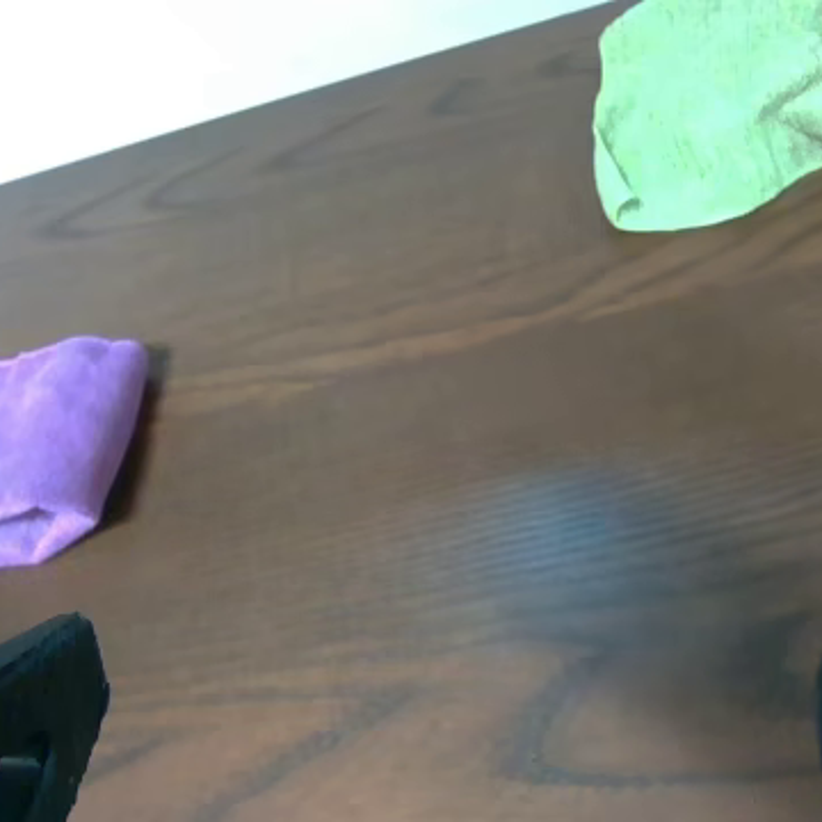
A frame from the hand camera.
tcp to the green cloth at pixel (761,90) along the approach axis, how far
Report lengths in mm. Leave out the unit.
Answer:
379
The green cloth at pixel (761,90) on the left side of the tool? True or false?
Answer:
False.
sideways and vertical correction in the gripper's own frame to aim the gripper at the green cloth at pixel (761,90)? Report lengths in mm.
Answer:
right 171, up 62
